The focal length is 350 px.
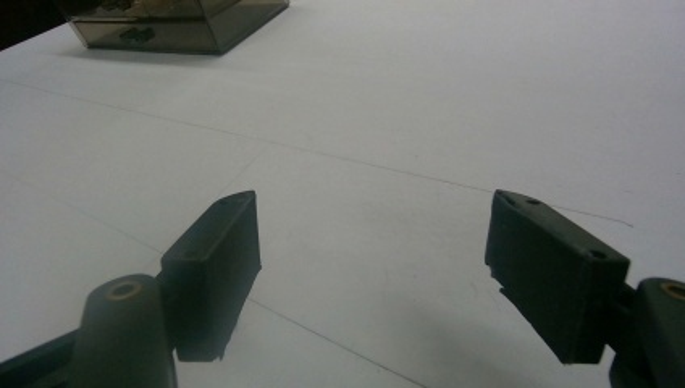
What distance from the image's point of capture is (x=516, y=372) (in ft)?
0.370

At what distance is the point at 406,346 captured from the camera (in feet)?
0.407

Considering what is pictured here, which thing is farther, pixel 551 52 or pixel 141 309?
pixel 551 52

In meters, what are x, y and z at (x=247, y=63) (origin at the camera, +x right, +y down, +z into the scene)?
(-0.086, -0.118, 0.319)

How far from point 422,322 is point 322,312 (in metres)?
0.038

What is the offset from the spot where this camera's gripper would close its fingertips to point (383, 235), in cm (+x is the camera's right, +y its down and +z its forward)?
(1.0, 1.2, 4.8)

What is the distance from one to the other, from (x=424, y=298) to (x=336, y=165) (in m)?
0.091

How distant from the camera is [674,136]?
172 millimetres

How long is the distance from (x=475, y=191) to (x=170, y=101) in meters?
0.255

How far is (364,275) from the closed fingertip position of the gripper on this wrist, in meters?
0.044

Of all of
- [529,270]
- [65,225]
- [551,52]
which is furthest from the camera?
[551,52]

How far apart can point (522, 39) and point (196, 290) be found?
292 mm

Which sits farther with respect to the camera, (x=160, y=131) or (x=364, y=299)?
(x=160, y=131)

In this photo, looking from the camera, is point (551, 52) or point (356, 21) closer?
point (551, 52)

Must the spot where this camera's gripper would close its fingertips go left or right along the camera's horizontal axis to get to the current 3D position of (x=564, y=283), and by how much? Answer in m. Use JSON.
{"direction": "right", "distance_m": 0.036}

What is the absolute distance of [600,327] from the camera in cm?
6.8

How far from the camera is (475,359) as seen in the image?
11.7 centimetres

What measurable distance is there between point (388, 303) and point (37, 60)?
536mm

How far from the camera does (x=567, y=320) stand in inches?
2.78

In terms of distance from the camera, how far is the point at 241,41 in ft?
1.185

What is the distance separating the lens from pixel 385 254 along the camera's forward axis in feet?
0.500

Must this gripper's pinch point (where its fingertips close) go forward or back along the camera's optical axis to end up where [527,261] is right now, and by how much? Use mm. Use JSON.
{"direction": "back", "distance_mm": 30}

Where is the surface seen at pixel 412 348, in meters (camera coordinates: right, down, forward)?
(0.025, 0.055, 0.123)

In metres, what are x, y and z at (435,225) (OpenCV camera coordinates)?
(0.042, 0.014, 0.158)

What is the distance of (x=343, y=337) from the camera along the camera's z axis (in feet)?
0.426

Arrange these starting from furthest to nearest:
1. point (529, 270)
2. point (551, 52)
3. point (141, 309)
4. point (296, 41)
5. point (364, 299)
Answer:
point (296, 41) → point (551, 52) → point (364, 299) → point (529, 270) → point (141, 309)

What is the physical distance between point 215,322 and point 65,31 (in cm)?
63.5
